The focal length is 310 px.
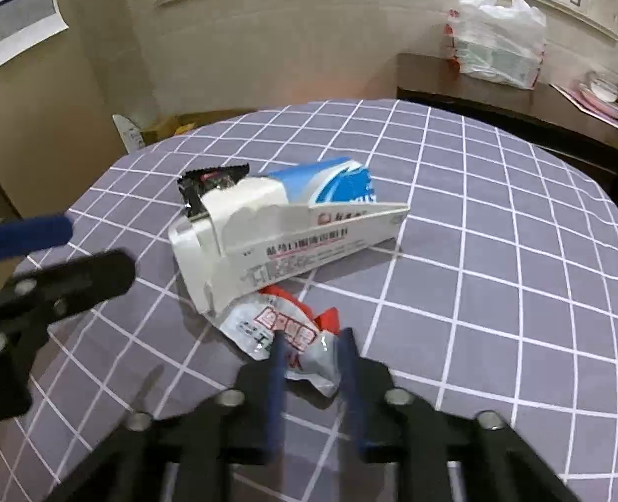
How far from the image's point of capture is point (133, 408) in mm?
114

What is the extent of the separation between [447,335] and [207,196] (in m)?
0.132

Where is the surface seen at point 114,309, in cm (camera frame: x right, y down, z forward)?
(-11.8, 3.4, 15.4)

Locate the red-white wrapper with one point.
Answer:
(288, 335)

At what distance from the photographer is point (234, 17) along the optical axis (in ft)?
2.575

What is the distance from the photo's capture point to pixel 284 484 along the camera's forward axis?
9.2 cm

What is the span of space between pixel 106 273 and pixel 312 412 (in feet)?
0.312

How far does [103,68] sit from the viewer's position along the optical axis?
984mm

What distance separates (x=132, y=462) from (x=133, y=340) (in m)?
0.108

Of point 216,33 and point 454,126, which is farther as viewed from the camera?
point 216,33

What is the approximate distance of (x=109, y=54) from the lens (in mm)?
925

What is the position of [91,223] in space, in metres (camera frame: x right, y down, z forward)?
(-0.187, -0.026, 0.214)

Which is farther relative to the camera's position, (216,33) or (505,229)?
(216,33)

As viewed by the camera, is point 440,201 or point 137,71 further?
point 137,71

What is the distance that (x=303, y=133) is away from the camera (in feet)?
0.879

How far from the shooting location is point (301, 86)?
0.950 meters

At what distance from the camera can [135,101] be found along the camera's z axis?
3.649 ft

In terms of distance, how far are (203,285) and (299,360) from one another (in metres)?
0.053
